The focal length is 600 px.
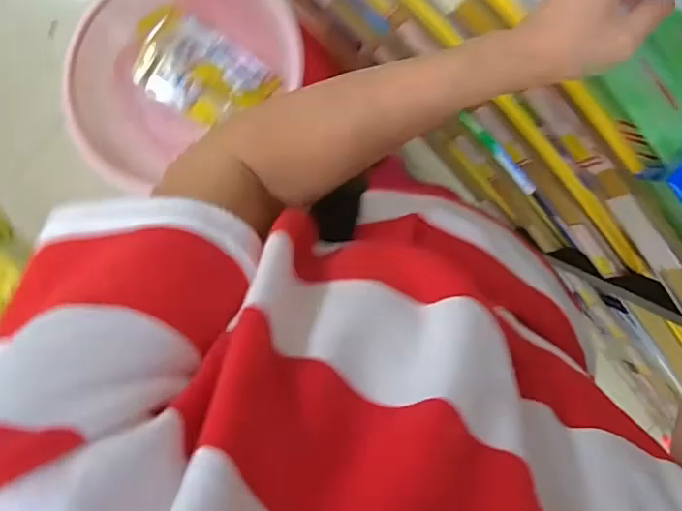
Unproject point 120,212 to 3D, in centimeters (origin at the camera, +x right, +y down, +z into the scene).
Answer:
(-9.7, -1.9, 25.0)

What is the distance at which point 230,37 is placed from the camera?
0.765m

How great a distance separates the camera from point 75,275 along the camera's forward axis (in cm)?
22.0

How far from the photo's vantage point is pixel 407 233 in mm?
362

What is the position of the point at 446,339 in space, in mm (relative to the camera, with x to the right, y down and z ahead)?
(40, 32, 223)

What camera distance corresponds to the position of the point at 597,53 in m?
0.320

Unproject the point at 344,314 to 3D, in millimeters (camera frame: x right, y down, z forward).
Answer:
(1, 22, 221)

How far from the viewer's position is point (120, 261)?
0.221 meters

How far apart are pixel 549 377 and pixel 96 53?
0.800 m

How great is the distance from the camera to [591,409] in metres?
0.275

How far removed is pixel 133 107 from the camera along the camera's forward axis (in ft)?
2.669

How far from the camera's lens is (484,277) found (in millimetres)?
362

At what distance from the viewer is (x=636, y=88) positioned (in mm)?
436
